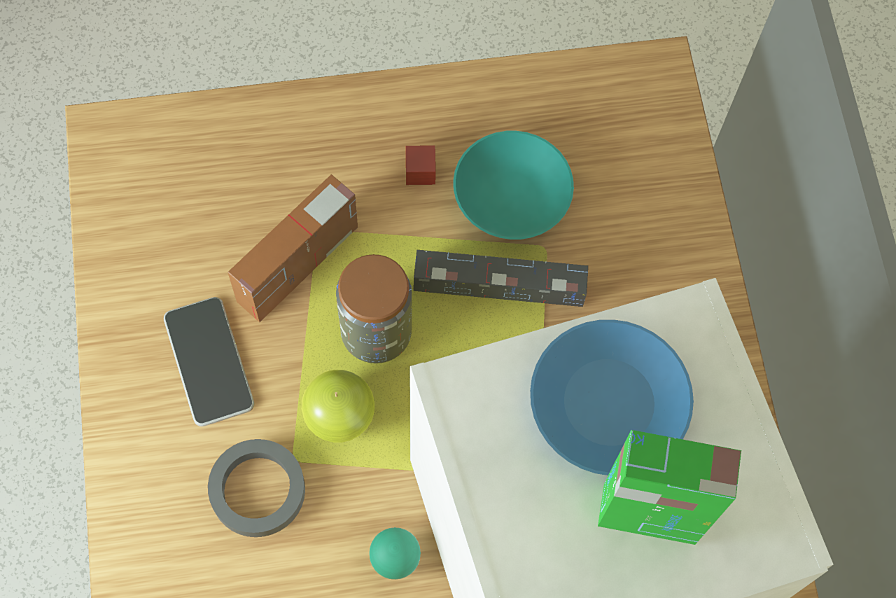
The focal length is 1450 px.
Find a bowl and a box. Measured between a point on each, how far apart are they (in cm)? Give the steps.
Bowl: pixel (513, 185), depth ≈ 179.0 cm
Box: pixel (500, 278), depth ≈ 170.0 cm
Offset in the image plane ≈ 11.8 cm
Depth offset = 179.0 − 170.0 = 9.0 cm
Straight-line distance = √(offset in the image plane² + depth offset²) = √(11.8² + 9.0²) = 14.8 cm
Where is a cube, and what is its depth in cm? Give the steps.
Position in the image: (420, 164)
Edge pixels: (420, 146), (421, 184)
Span in the image = √((421 − 420)² + (184 − 146)²) = 38 px
Actual span ≈ 4.7 cm
Distance = focal length × actual span / span in the image = 1450 × 4.7 / 38 = 179.3 cm
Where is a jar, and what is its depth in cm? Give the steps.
Position in the image: (374, 308)
Edge pixels: (337, 308), (411, 308)
Span in the image = 411 − 337 = 74 px
Actual span ≈ 8.1 cm
Distance = focal length × actual span / span in the image = 1450 × 8.1 / 74 = 158.7 cm
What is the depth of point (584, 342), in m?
1.35
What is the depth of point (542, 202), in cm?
178.2
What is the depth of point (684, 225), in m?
1.78
